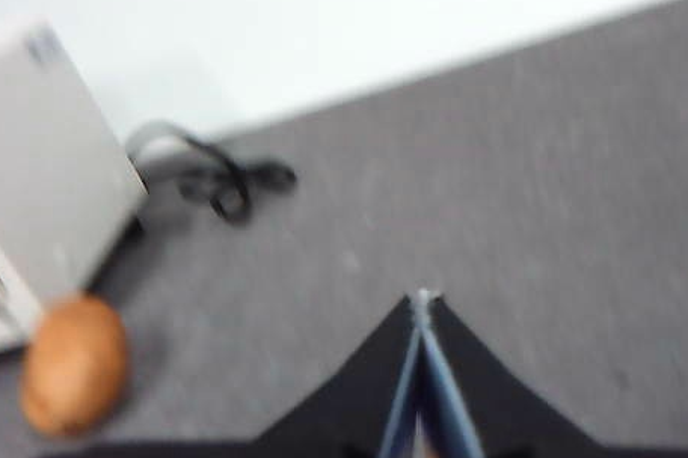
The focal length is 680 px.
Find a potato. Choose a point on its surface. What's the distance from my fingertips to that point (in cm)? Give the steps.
Where the fingertips would meet: pixel (426, 311), depth ≈ 13.4 cm
Potato: pixel (74, 365), depth ≈ 40.1 cm
Ahead = object depth − fingertip depth = 40.1 − 13.4 = 26.7 cm
Right of the fingertips ≈ -20.6 cm
Down from the fingertips ≈ 8.3 cm
Straight-line distance = √(ahead² + right² + down²) = √(26.7² + (-20.6)² + 8.3²) = 34.7 cm
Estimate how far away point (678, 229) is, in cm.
41.3
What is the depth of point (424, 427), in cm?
11.7
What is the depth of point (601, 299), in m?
0.382
